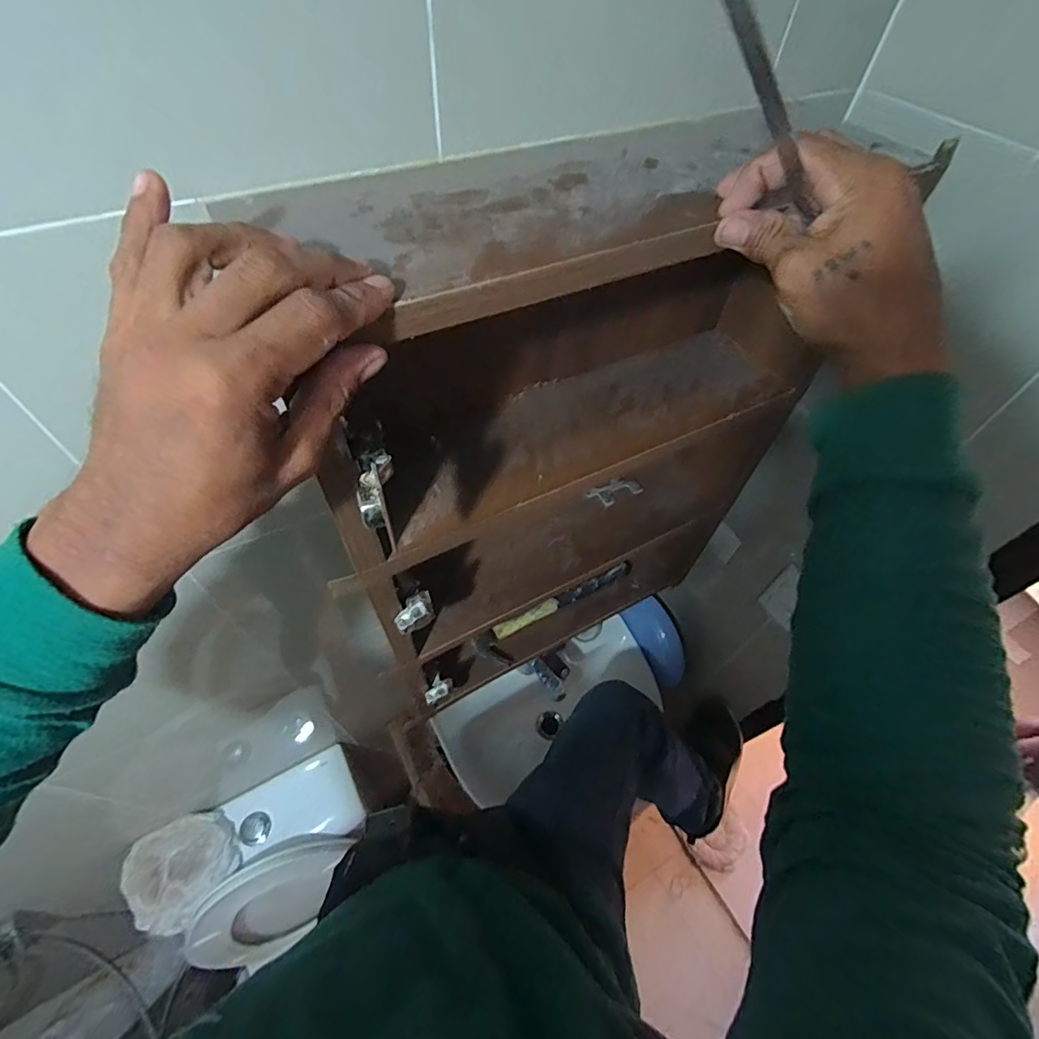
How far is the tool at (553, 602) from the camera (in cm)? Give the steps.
Edge pixels: (493, 635), (631, 566)
Physical span across the line of sight ~ 25.5 cm
Apparent span = sqrt((631 - 493)**2 + (635 - 566)**2) = 154 px
Focal length ~ 510 px
Depth = focal length * physical span / apparent span = 510 * 25.5 / 154 = 84.4 cm
